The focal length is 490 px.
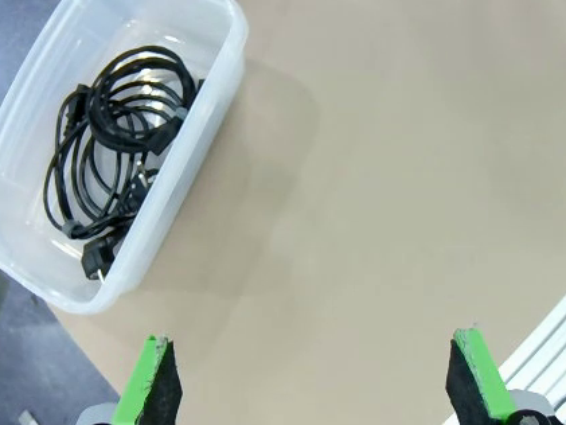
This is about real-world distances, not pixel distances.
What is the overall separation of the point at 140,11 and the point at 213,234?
0.276m

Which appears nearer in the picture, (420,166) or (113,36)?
(420,166)

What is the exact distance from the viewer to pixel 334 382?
48.6 cm

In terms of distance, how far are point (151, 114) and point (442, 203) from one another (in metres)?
0.337

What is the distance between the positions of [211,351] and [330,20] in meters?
0.393

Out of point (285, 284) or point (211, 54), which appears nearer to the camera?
point (285, 284)

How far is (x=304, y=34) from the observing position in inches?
21.04

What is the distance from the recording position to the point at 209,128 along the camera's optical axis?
1.600 feet

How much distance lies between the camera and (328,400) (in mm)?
484

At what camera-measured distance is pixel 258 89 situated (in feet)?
1.749

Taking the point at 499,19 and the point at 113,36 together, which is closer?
the point at 499,19

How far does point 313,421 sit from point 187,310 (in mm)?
181

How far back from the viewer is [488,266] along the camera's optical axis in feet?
1.567

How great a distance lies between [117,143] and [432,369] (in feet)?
1.316

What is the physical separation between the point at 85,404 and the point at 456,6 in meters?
1.541

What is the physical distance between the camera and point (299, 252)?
50.6cm

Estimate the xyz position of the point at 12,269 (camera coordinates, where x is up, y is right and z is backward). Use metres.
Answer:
(-0.054, -0.264, -0.423)

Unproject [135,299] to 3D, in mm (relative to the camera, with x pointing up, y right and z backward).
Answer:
(-96, -166, -524)

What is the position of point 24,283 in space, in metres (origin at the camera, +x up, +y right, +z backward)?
(-0.065, -0.244, -0.413)

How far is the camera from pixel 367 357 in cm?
48.4

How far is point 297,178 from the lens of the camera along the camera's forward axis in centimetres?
51.5
